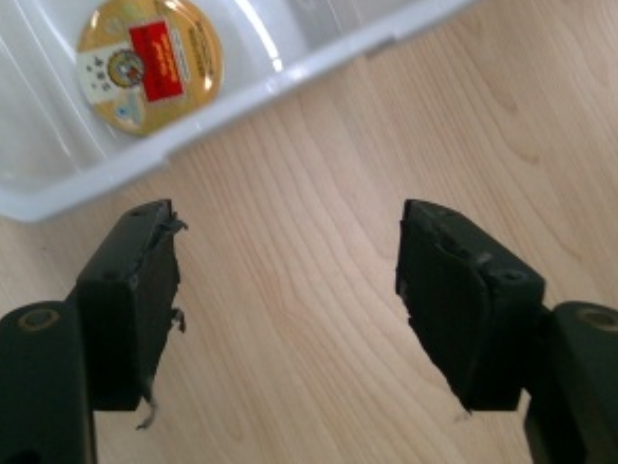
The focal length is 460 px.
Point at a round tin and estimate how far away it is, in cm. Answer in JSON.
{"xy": [147, 58], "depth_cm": 21.9}
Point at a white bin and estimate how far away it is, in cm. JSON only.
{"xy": [45, 204], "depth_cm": 24.2}
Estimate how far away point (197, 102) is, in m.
0.221
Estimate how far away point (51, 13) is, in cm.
23.6
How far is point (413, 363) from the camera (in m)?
0.267
